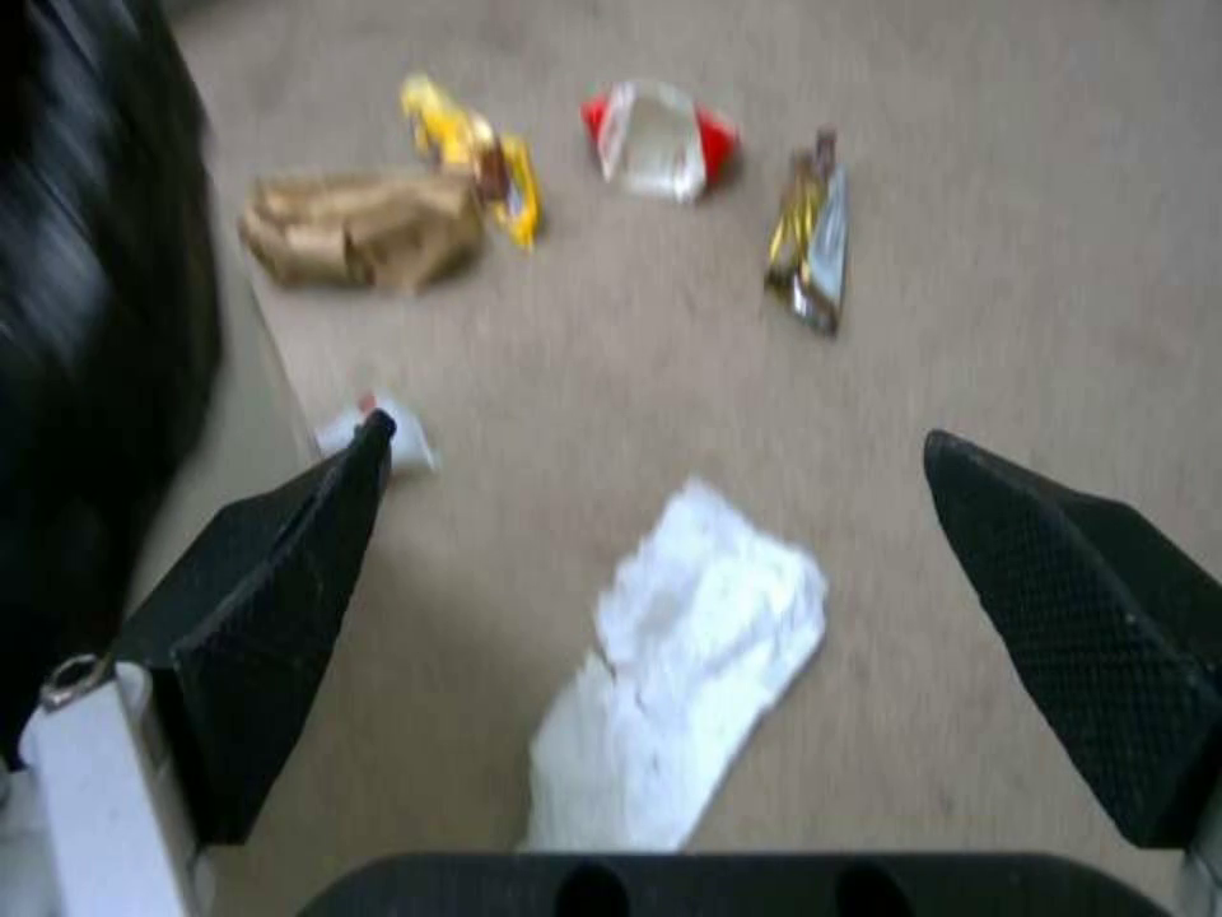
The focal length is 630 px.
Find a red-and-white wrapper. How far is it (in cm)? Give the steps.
Pixel: (663, 148)
Opposite edges: (589, 101), (713, 181)
Size in pixels = √((713 − 589)² + (181 − 101)²) = 148 px
Real size ≈ 13.3 cm
Depth = focal length × real size / size in pixels = 630 × 13.3 / 148 = 56.6 cm
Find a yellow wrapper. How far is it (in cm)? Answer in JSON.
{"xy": [452, 135], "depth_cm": 61.5}
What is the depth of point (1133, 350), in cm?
48.4
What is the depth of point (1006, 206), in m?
0.58
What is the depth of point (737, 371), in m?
0.47
